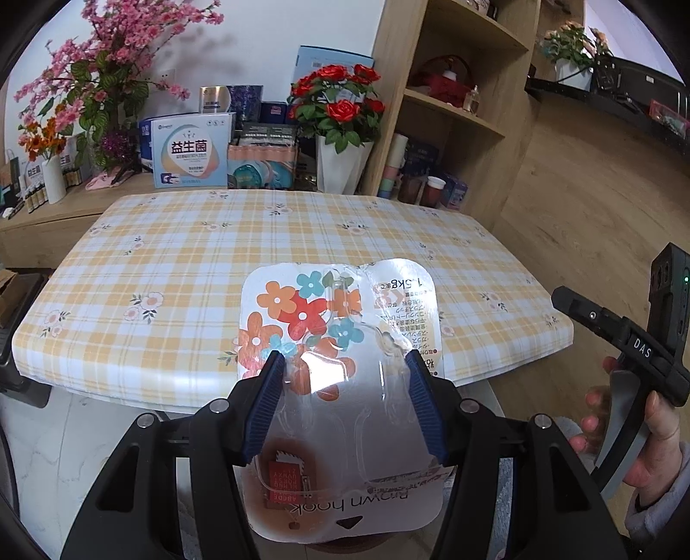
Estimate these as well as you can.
Of the two, the surface at x=129, y=297 and the surface at x=246, y=474, the farther is the surface at x=129, y=297.
Of the two, the surface at x=554, y=323 and the surface at x=373, y=310, the farther is the surface at x=554, y=323.
Of the two, the surface at x=483, y=265 and the surface at x=163, y=309, the farther is the surface at x=483, y=265.
From the lens, the surface at x=350, y=431 is about 109 millimeters away.
The distance separating the surface at x=373, y=310 and the surface at x=350, y=431 is roughly 65 millimeters.
